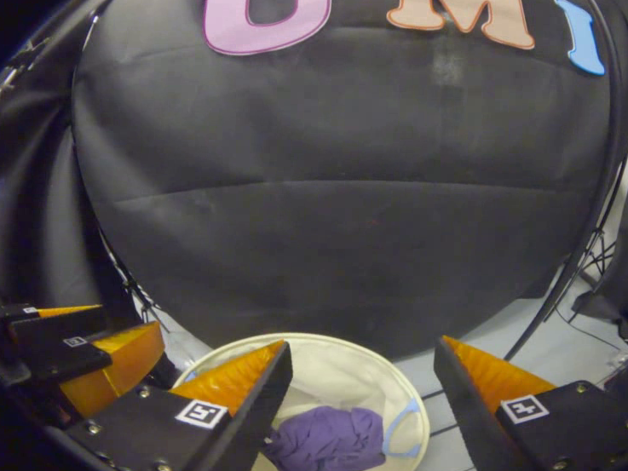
[request] depth of the spot at (486, 329) relative to the spot at (347, 149), how much more
Use m.
[reply] In this image, the spot at (486, 329) is behind the spot at (347, 149) by roughly 0.474 m.
[request] How far away does the spot at (553, 171) sit from the point where this was shot? Use m.
[reply] Looking through the camera, the spot at (553, 171) is about 0.424 m away.
[request] Is the spot at (500, 94) nearer the camera than the spot at (513, 323) is? Reply YES or NO.
[reply] YES
[request] Depth-wise, the spot at (250, 120) or the spot at (193, 325): which comes first?
[reply] Between the spot at (250, 120) and the spot at (193, 325), the one closer to the camera is the spot at (250, 120).
[request] Now find how far the spot at (553, 171) is from the spot at (486, 329). Use m.
[reply] The estimated distance from the spot at (553, 171) to the spot at (486, 329) is 0.818 m.
